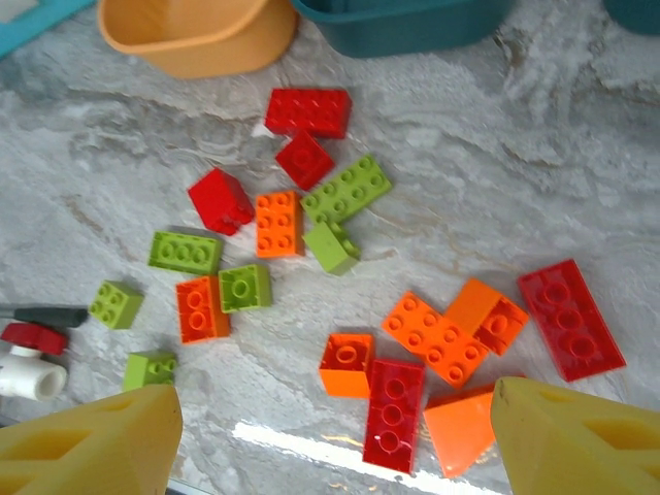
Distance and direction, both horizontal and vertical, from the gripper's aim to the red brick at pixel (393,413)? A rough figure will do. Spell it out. four centimetres right / thirteen centimetres down
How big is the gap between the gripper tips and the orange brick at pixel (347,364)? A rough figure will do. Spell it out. eighteen centimetres
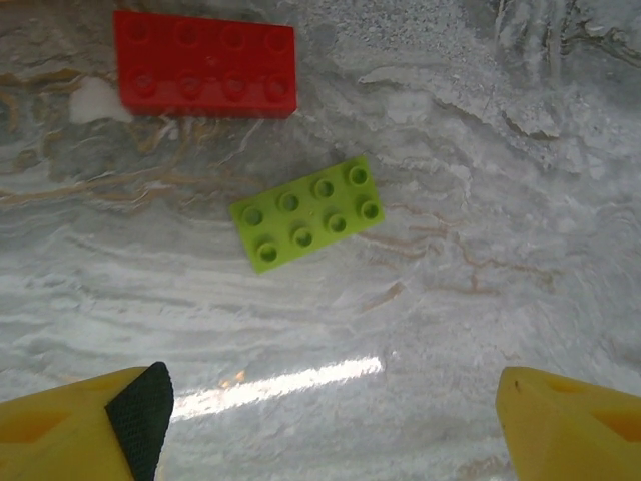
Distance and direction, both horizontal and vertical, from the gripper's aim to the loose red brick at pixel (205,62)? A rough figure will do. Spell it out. five centimetres left / seven centimetres up
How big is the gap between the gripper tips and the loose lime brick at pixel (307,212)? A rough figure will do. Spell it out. nine centimetres
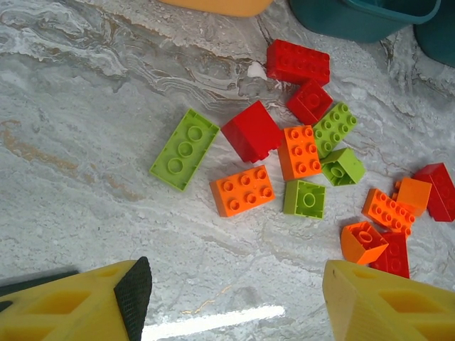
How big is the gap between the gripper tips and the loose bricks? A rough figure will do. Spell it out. fourteen centimetres
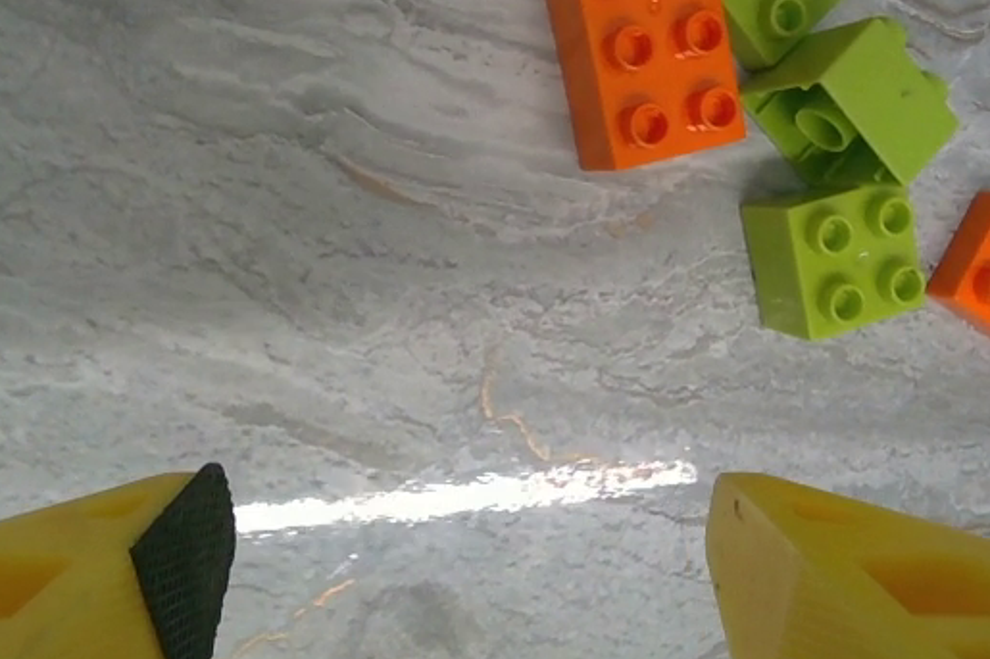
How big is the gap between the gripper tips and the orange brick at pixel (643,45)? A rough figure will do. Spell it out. ten centimetres
